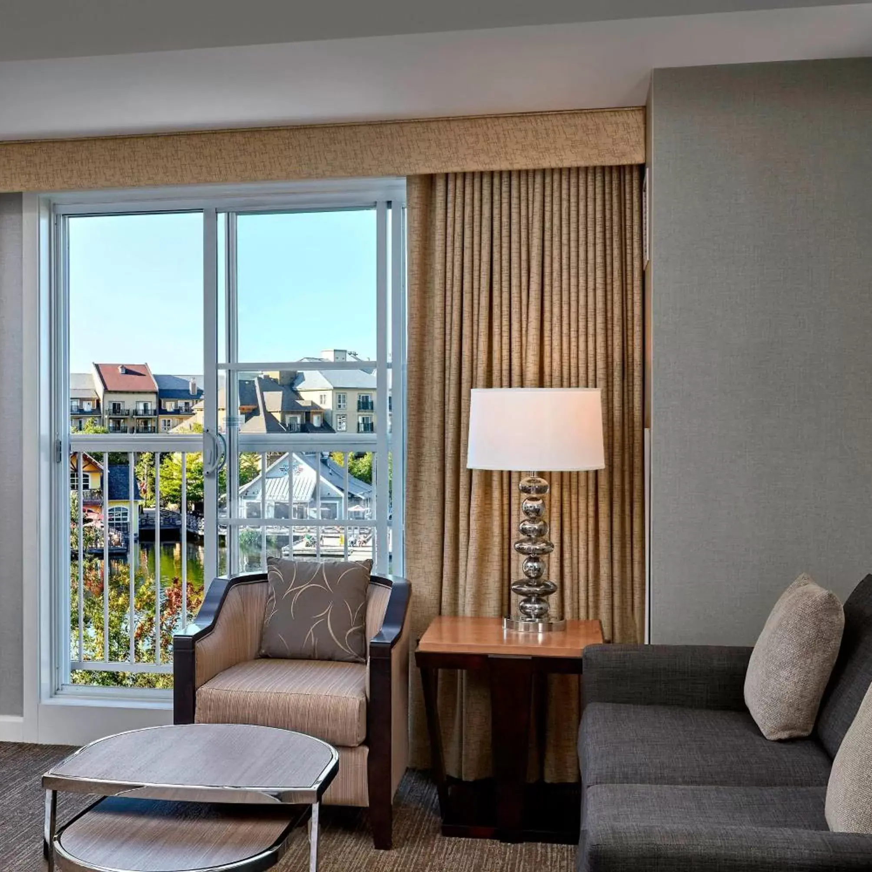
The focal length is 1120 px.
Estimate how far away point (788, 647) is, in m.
2.70
